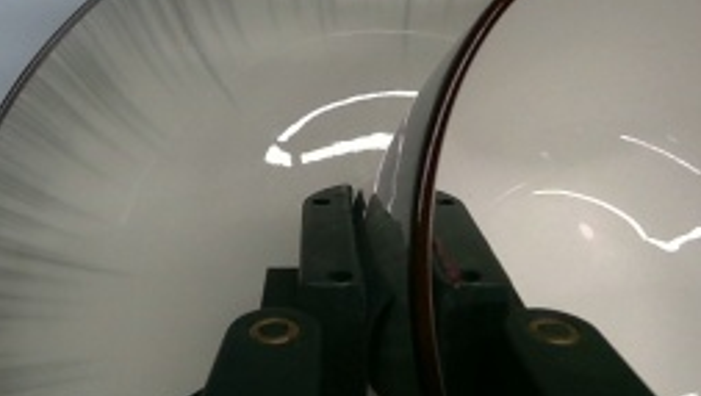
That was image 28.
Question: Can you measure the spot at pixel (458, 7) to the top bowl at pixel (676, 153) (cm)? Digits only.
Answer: 6.1

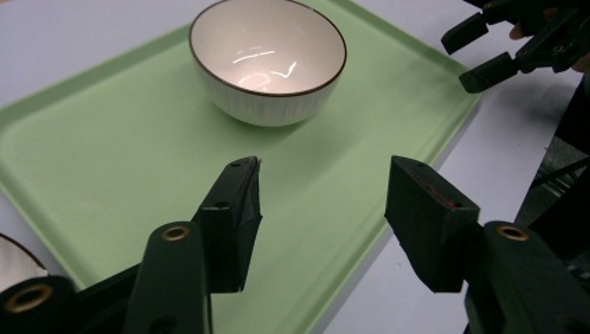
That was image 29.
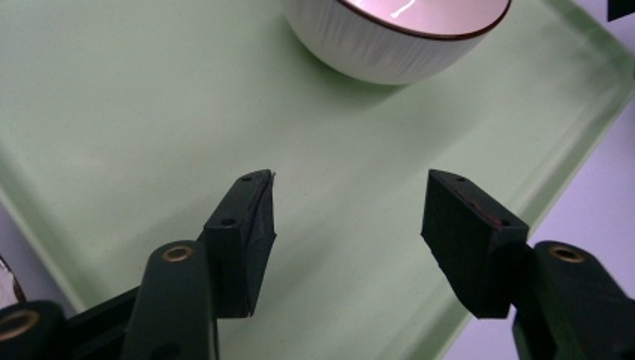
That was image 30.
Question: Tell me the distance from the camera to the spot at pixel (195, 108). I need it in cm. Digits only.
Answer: 16.1

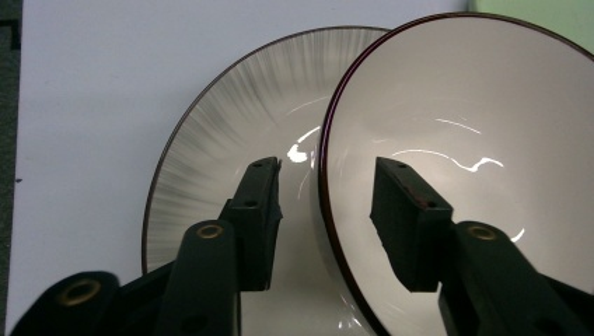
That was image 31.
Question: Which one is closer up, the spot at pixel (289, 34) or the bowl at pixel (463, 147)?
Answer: bowl at pixel (463, 147)

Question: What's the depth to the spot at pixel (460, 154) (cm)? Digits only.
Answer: 14.6

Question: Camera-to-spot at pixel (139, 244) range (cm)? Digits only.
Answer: 13.6

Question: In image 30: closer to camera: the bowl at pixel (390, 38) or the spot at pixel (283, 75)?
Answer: bowl at pixel (390, 38)

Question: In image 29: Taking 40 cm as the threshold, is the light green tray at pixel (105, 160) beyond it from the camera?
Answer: no

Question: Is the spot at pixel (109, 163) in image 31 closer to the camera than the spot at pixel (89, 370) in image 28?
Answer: no

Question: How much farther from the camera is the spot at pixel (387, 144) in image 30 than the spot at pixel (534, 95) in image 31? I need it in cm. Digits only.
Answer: 6.5

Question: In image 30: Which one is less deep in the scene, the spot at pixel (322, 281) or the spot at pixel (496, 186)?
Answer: spot at pixel (322, 281)

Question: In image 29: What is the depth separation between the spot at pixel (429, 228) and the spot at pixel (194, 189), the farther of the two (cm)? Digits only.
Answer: 14.2

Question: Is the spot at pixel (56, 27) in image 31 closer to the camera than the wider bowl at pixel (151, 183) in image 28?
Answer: no

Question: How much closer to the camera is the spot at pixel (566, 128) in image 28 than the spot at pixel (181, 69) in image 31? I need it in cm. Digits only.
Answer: 2.1

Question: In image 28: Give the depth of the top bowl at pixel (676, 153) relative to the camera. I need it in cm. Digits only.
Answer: 14.3

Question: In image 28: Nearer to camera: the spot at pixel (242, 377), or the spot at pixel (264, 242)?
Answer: spot at pixel (242, 377)

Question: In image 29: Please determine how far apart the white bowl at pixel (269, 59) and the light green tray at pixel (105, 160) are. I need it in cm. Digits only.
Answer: 15.8

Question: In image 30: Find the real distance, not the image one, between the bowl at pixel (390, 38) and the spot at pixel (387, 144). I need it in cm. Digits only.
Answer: 6.5

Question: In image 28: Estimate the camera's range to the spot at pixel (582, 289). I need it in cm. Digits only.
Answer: 14.8

